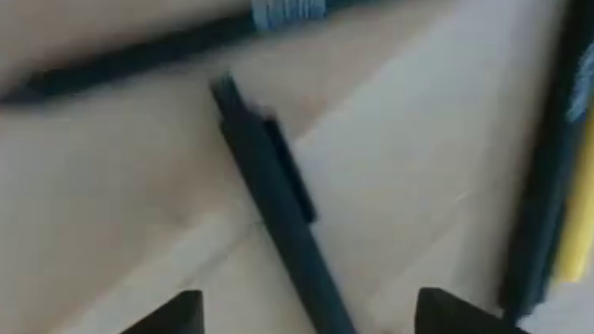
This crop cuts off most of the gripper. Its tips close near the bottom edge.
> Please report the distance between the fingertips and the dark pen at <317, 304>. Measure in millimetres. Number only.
34
